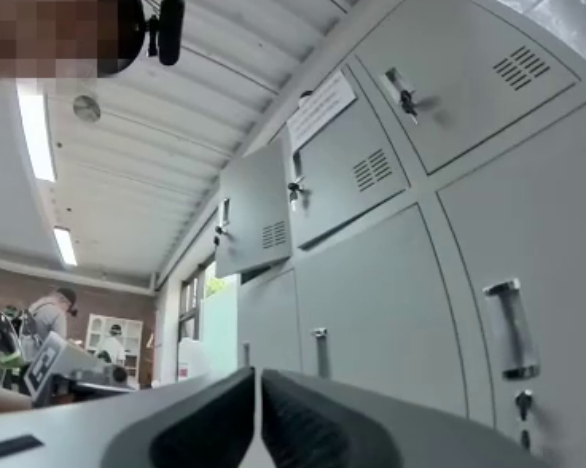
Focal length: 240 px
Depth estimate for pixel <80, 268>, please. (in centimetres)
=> It's roughly 338.8 centimetres from the lens.
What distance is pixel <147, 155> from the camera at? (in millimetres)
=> Somewhere near 1933 millimetres.
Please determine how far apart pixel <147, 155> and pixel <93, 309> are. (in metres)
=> I'd say 3.300 metres.
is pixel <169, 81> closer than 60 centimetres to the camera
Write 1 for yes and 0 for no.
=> 0
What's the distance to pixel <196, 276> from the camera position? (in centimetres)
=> Pixel <196, 276> sits about 361.3 centimetres away.
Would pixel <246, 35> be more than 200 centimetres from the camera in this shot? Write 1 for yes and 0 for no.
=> 0
